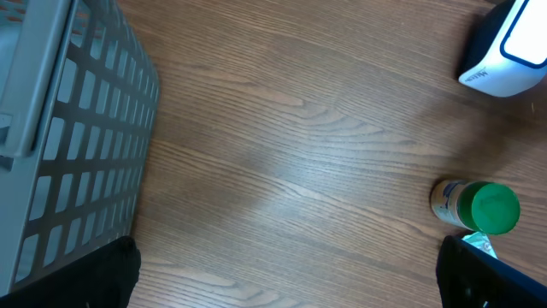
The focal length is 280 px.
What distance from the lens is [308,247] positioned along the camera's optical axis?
16.12 inches

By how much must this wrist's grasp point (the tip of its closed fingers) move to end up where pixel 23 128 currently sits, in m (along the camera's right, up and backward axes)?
(-0.112, 0.045, -0.029)

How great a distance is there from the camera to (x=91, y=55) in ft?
0.595

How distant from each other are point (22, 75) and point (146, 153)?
0.253 meters

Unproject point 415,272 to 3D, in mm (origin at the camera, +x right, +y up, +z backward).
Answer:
(215, -180, -421)

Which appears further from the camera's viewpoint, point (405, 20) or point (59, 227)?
point (405, 20)

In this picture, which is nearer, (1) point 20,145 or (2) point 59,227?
(1) point 20,145

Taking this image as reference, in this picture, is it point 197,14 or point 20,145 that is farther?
point 197,14

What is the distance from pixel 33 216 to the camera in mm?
148

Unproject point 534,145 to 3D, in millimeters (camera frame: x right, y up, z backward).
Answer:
(419, 16, -444)

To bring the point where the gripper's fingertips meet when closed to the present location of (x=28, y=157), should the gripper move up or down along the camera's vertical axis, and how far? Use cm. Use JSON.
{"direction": "up", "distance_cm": 3.2}

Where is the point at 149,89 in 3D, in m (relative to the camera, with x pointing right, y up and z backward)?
(-0.151, 0.079, -0.333)

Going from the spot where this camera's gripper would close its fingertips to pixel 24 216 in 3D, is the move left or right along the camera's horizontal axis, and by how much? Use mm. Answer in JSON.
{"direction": "left", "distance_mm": 118}

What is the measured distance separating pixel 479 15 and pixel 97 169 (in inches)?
22.52

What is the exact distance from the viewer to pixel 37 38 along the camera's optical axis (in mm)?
126

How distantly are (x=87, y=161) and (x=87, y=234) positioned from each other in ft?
0.225

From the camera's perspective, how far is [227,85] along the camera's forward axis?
40.8 centimetres

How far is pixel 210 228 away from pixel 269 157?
0.433 feet

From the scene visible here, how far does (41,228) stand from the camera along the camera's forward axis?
158mm

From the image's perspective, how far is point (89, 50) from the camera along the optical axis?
17.6 cm

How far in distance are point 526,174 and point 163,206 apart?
567mm

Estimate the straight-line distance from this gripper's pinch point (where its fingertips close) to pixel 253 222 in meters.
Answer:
0.317

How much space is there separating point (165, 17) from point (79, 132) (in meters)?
0.289

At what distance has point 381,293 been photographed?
41.6cm

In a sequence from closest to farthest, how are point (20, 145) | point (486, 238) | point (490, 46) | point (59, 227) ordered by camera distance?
point (20, 145) < point (59, 227) < point (490, 46) < point (486, 238)

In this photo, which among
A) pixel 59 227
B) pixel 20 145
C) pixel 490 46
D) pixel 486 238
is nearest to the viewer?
pixel 20 145

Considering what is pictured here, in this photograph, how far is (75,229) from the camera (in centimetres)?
20.6
